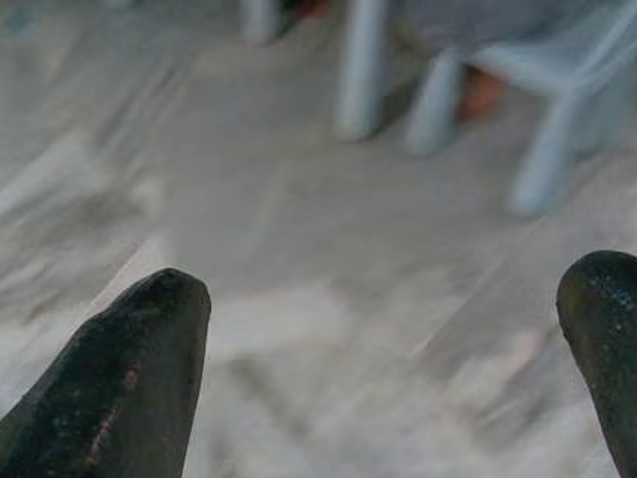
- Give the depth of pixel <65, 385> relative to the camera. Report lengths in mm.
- 65 mm
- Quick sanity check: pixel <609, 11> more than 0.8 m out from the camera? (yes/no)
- yes
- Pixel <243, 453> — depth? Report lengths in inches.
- 33.2 in
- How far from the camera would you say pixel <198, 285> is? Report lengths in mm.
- 100 mm
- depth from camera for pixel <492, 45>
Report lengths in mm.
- 1013 mm
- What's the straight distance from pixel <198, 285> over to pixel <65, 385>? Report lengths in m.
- 0.037 m
